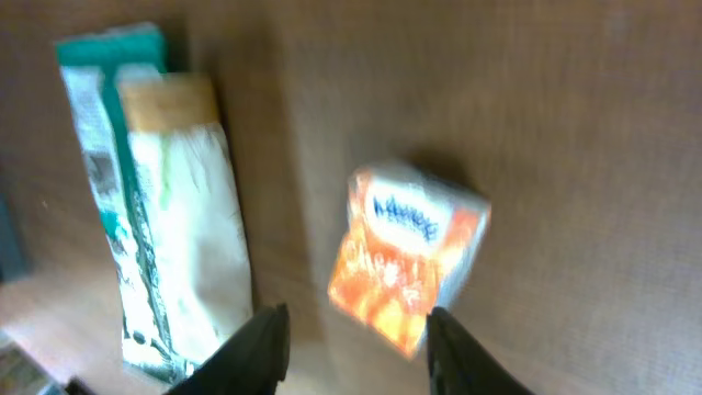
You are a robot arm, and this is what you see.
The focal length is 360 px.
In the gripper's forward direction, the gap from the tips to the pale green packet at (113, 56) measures 0.190 metres.
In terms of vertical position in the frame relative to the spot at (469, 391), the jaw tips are further up.
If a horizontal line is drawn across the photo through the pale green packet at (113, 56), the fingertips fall below it.
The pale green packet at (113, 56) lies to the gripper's left.
